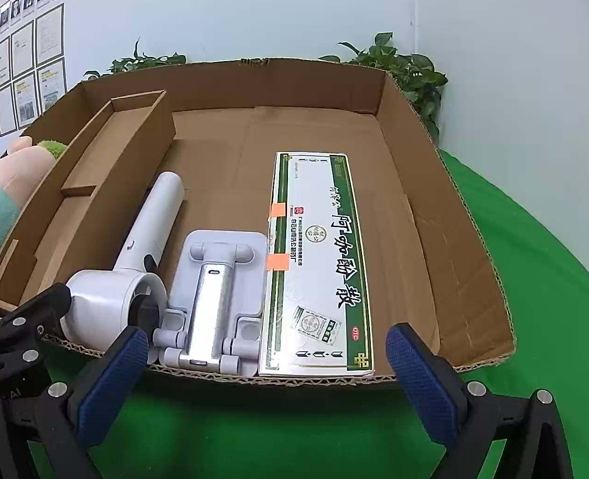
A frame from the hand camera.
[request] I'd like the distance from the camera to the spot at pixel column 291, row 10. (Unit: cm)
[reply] 87.8 centimeters
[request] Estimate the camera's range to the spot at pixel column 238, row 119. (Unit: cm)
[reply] 34.6 centimeters
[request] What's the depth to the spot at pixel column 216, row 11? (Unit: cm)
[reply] 86.8 centimeters
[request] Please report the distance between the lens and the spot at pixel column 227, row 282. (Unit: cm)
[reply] 17.9 centimeters
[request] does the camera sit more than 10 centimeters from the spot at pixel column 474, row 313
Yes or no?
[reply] Yes
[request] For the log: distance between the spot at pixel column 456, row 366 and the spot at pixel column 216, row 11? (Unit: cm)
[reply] 130.9 centimeters
